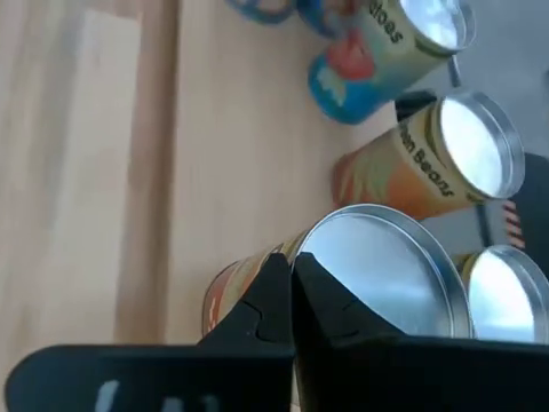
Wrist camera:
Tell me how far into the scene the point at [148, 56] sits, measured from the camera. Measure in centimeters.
28.5

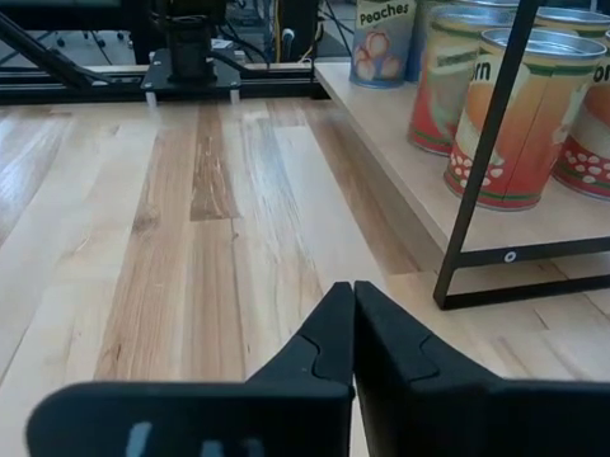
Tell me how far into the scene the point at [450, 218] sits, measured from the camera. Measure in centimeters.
26.5

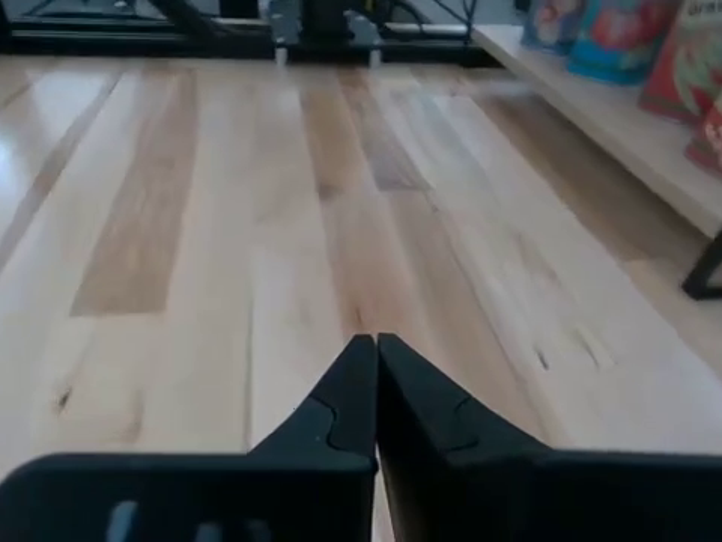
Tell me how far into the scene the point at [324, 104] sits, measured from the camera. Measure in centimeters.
46.3

